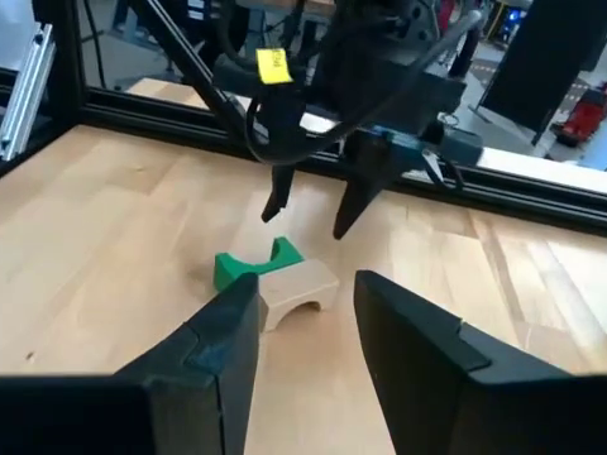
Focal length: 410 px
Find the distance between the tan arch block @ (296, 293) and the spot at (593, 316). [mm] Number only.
267
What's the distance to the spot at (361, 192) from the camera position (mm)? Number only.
289
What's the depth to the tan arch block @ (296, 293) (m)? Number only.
0.279
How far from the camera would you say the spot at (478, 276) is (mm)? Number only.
385
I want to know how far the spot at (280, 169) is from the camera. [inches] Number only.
10.6
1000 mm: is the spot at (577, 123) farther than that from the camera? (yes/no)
Yes.
